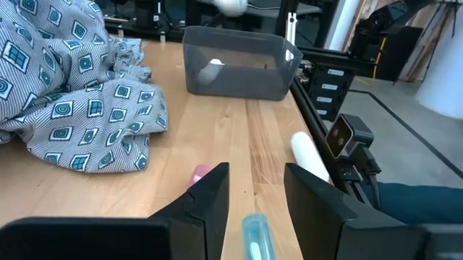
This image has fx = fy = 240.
Looking through the camera, the grey tray @ (238, 79) is about 13.8 inches away.
For the fingertips to be even with the teal tube @ (253, 235), the arm must advance 1.7 inches.
On the wrist cam picture, the grey tray @ (238, 79) is away from where the fingers aim, vertically, by 0.4 inches up.
The lateral move that lines the hand up with the grey tray @ (238, 79) is 0.1 inches left.
